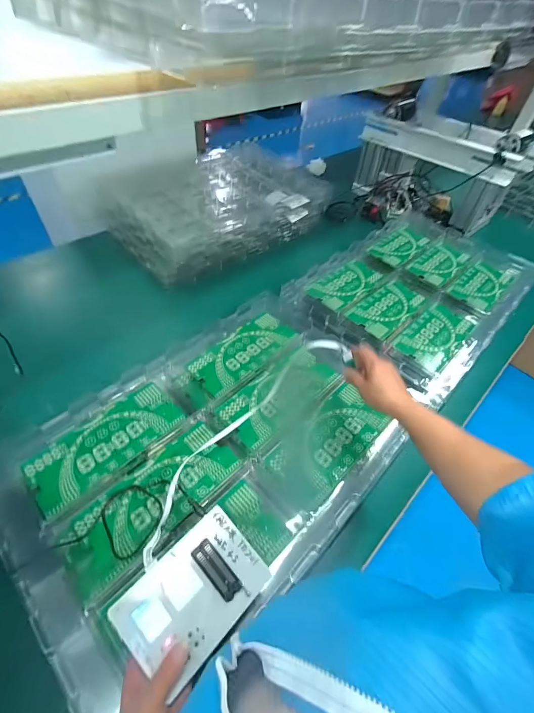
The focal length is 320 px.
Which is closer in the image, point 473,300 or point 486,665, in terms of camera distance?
point 486,665

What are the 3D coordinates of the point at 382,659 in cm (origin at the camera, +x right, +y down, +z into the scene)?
(7.0, 18.4, 19.8)

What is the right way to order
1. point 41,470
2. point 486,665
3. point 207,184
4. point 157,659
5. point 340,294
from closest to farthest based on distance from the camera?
point 486,665 < point 157,659 < point 41,470 < point 340,294 < point 207,184

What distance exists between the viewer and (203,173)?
3.705 feet

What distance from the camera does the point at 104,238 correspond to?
120.1 cm

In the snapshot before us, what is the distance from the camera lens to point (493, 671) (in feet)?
0.554

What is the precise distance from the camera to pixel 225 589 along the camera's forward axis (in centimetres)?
36.8

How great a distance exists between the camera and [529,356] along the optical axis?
5.287 feet

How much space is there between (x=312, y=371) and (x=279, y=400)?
0.092 metres

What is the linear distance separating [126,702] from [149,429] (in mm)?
332

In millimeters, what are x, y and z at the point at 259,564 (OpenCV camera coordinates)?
(-9, 252, 393)

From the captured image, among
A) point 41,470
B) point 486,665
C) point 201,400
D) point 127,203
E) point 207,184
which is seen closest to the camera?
point 486,665

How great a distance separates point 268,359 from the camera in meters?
0.684

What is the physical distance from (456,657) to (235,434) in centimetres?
42.9

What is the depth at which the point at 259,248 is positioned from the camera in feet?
3.493

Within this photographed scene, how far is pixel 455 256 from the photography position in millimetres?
956

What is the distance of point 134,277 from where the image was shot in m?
1.292

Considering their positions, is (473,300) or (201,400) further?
(473,300)

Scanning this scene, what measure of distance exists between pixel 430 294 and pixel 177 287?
0.682 meters

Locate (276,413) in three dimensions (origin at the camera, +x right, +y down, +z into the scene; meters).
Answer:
(0.018, 0.107, 0.607)

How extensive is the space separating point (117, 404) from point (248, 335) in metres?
0.297

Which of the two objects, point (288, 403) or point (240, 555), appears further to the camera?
point (288, 403)

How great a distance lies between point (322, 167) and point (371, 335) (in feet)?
3.221
